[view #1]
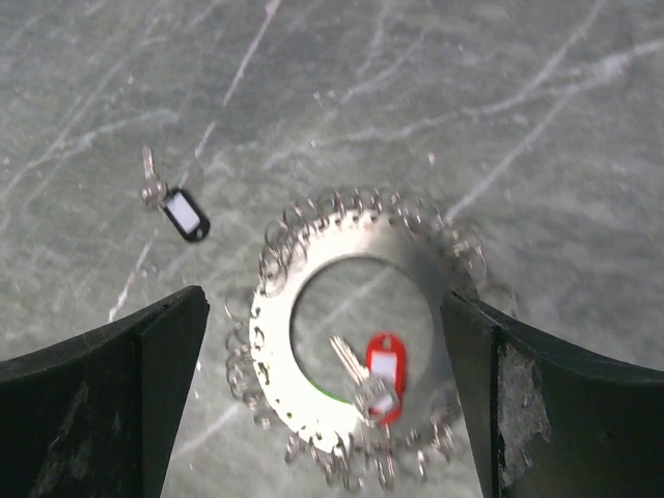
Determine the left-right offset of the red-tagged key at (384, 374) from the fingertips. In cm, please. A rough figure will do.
3 centimeters right or so.
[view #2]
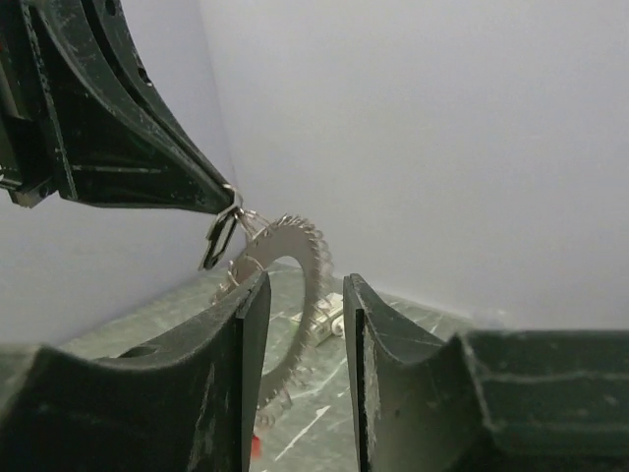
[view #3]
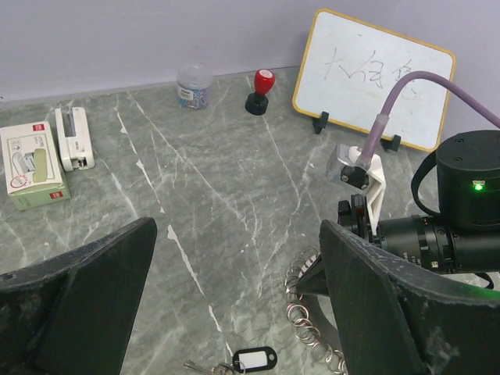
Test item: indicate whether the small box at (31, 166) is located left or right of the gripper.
Pretty sure it's left.
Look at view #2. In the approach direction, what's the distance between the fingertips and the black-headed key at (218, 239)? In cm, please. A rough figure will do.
Around 6 centimeters forward.
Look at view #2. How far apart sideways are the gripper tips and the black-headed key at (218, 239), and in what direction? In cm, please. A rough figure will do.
Roughly 6 centimeters left.
